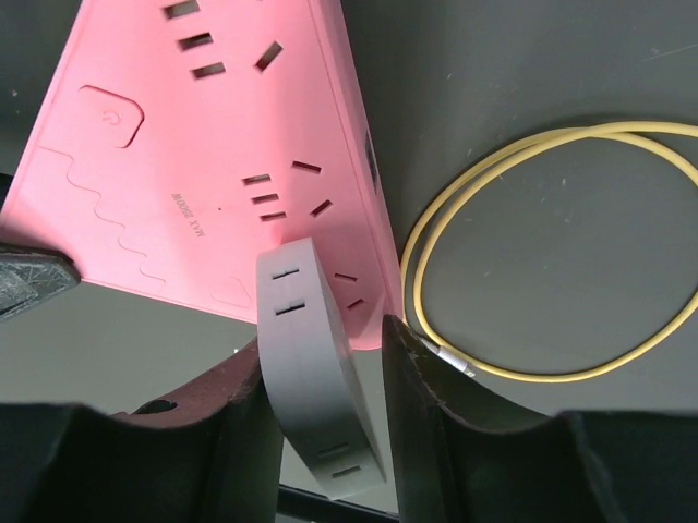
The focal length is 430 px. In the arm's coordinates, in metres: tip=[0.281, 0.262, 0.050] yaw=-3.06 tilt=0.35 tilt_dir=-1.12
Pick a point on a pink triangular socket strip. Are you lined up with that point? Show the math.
Pink triangular socket strip: pixel (200, 141)
Going straight down, the gripper lands at: (338, 323)
Gap right in the picture ≈ -0.033 m
Gap up in the picture ≈ 0.065 m
Picture right, in the arm's axes = (cos(yaw), sin(yaw)) = (cos(-3.06), sin(-3.06)) = (-0.997, -0.082)
Picture up, in the arm's axes = (-sin(yaw), cos(yaw)) = (0.082, -0.997)
Move = gap right · picture right + gap up · picture up = -0.033 · (-0.997, -0.082) + 0.065 · (0.082, -0.997) = (0.038, -0.062) m
Goal = tip + move = (0.281, 0.262) + (0.038, -0.062) = (0.319, 0.200) m
Distance to move = √(0.038² + (-0.062)²) = 0.073 m
Lined up (within 0.02 m)? 0.073 ≥ 0.02, so no
